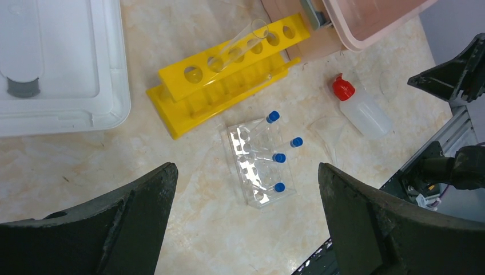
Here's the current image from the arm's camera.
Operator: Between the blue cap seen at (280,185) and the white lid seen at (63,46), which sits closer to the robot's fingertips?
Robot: the blue cap
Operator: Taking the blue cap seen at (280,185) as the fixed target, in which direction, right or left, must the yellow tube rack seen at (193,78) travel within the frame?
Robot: right
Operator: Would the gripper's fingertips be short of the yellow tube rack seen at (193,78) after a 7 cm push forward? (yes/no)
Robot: yes
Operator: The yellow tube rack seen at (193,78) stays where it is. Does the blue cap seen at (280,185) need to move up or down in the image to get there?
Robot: up
